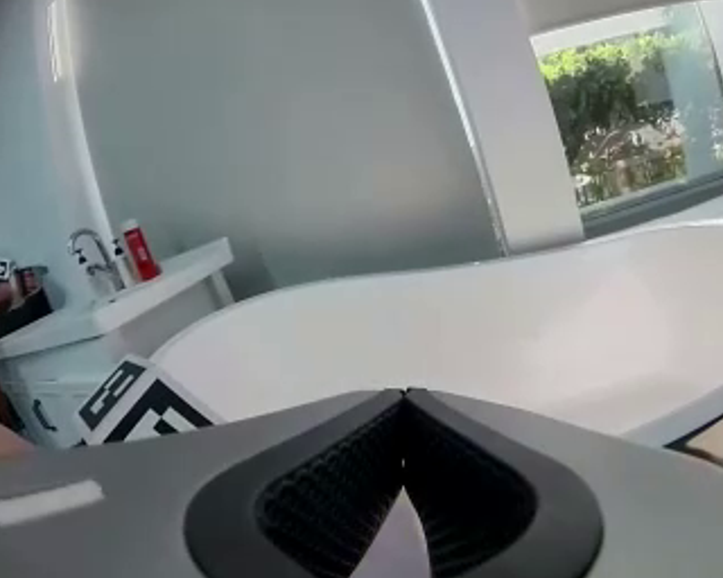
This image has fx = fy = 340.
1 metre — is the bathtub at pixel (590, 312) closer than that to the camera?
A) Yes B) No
A
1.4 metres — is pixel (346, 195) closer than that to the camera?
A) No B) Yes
B
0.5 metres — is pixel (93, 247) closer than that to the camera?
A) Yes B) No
B
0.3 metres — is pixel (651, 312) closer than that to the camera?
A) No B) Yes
A
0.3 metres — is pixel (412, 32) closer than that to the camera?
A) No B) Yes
A
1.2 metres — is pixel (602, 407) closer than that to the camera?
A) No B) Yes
B
